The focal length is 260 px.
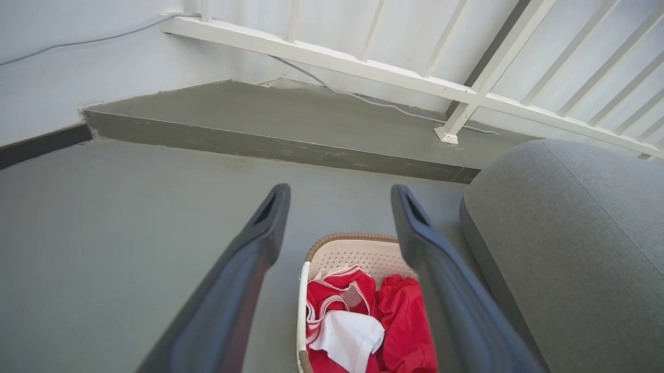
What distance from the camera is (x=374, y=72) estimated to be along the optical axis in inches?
25.84

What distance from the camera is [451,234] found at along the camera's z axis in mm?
657

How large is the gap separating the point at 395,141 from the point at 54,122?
2.647ft

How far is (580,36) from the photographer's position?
0.653m

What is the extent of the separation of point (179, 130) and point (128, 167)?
132mm

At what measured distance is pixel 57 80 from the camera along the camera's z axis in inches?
17.27

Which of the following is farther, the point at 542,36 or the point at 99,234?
the point at 542,36

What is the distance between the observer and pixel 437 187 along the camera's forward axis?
0.786m

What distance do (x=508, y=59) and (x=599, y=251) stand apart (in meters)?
0.550

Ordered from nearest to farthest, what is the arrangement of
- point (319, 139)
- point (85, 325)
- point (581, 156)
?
point (85, 325) < point (581, 156) < point (319, 139)

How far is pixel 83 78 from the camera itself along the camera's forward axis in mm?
471

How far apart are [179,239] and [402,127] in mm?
699

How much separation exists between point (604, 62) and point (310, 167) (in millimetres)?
979

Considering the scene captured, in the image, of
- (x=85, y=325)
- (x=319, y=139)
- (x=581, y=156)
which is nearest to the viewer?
(x=85, y=325)

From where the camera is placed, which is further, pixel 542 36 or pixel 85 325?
pixel 542 36

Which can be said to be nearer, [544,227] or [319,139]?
[544,227]

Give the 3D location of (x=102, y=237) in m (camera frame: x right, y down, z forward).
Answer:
(-0.402, 0.104, 0.430)

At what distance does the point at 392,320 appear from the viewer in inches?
15.92

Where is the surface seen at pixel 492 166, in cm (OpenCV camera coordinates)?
(36.4, -2.8, 56.2)

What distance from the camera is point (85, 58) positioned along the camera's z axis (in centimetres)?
45.4

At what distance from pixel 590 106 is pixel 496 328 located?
1.225m

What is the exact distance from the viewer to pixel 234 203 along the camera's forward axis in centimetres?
55.2

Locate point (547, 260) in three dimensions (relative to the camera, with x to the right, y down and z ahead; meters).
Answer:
(0.370, 0.141, 0.417)
